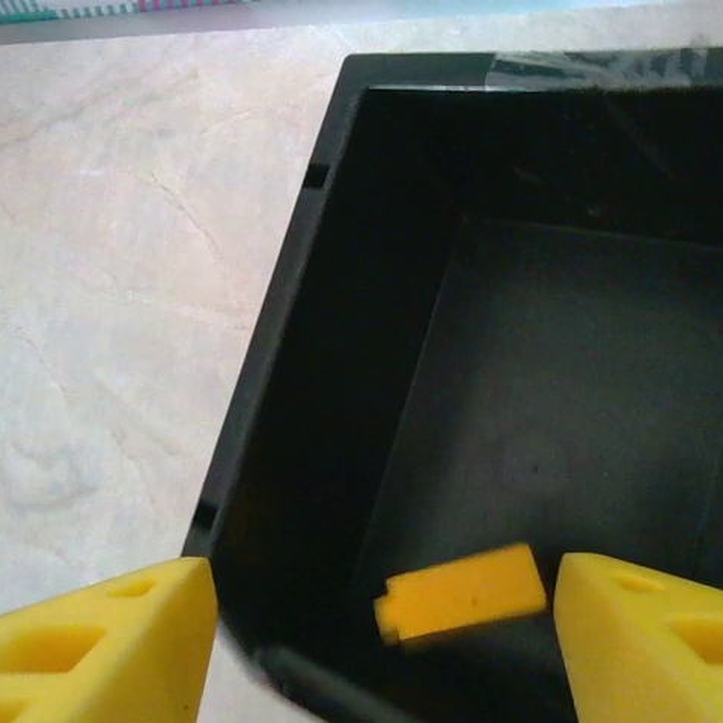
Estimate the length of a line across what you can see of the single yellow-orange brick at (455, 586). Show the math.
Real size ≈ 1.7 cm
Opposite edges: (450, 562), (466, 628)
Size in pixels = √((466 - 450)² + (628 - 562)²) = 68 px
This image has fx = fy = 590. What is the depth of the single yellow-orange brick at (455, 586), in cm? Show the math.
Depth = focal length · real size / size in pixels = 590 · 1.7 / 68 = 14.8 cm
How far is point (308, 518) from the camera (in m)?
0.179
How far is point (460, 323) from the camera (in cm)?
20.6
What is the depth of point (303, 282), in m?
0.153
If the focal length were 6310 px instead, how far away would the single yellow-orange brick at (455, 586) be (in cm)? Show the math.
Depth = focal length · real size / size in pixels = 6310 · 1.7 / 68 = 157.8 cm
